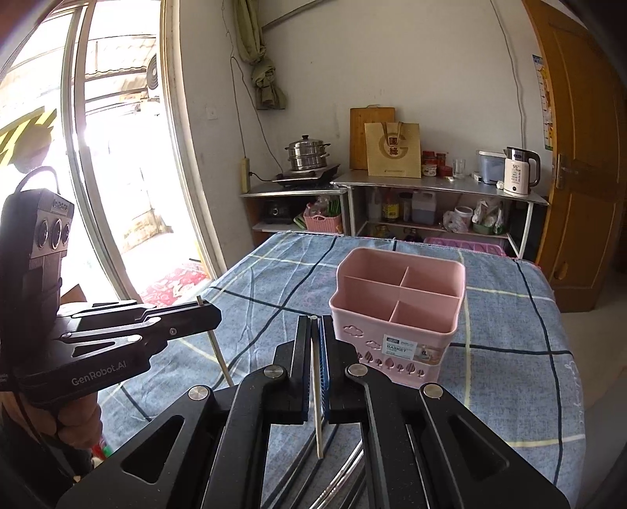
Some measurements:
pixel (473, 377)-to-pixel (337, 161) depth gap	1.36 m.
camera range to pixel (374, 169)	1.28 m.
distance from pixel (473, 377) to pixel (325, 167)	1.38 m.
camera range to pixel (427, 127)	1.22 m.
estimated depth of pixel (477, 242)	1.25 m.
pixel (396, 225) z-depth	1.49 m.
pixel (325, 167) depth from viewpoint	1.40 m.
